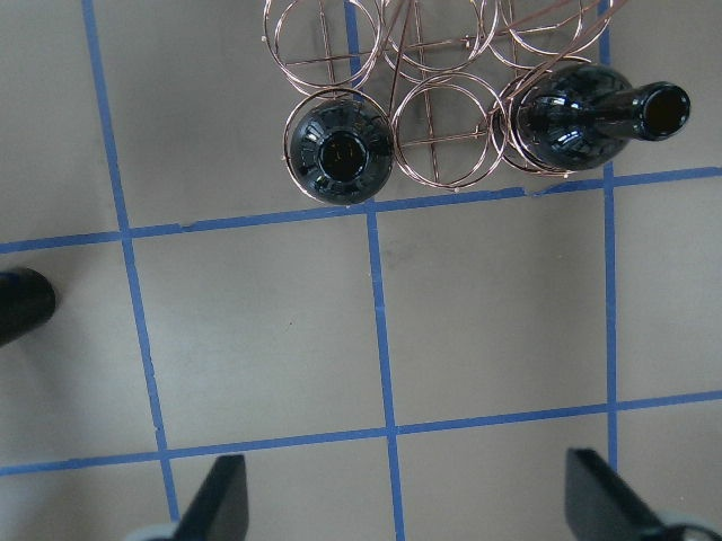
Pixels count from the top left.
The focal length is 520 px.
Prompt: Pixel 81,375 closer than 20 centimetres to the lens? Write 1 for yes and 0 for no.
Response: 0

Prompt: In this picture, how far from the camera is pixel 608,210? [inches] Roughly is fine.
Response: 21 inches

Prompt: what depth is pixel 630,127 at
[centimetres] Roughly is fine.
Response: 28 centimetres

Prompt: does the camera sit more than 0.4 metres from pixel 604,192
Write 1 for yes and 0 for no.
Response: 1

